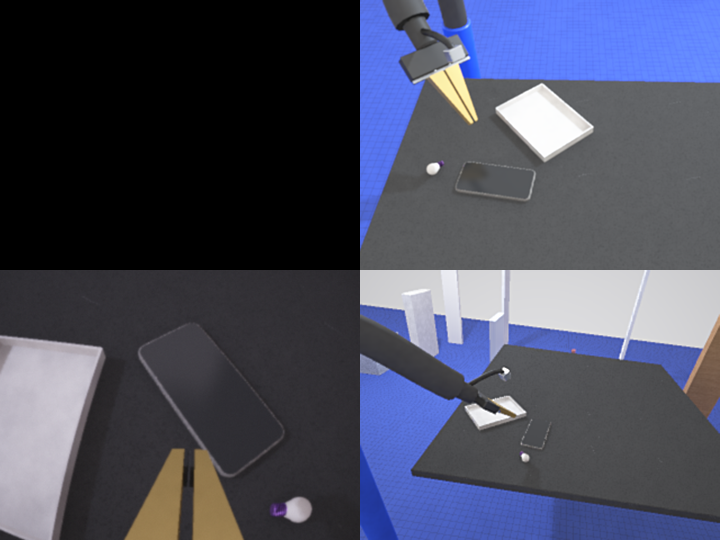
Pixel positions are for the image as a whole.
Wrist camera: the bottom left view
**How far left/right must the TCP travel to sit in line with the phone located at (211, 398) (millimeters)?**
right 17 millimeters

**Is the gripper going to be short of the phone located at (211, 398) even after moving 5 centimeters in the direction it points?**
yes

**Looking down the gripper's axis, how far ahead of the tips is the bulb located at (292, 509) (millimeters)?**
35 millimeters

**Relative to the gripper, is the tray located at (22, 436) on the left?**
yes

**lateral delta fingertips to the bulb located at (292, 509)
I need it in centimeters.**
right 8.8 centimeters

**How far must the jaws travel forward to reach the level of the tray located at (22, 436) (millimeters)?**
72 millimeters

